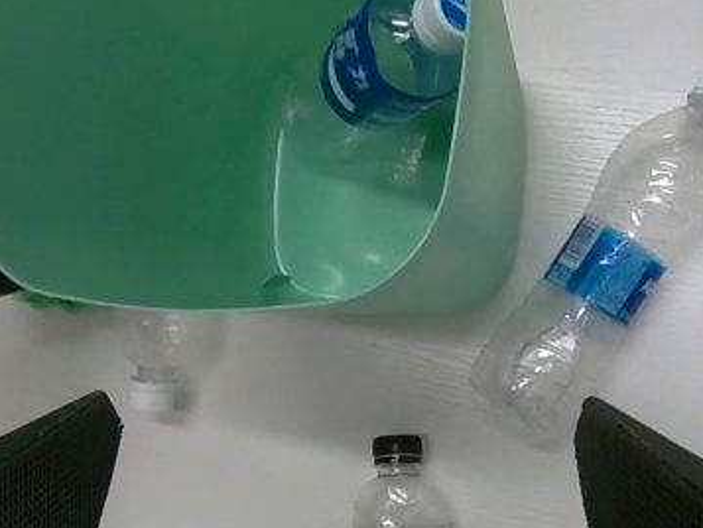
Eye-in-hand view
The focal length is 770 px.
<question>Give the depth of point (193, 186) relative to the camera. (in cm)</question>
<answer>46.3cm</answer>
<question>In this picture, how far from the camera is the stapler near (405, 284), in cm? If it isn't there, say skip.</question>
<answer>skip</answer>
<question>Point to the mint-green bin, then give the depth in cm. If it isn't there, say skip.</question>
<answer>(142, 73), 41.7cm</answer>
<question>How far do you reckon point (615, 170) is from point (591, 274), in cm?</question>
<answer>6.4cm</answer>
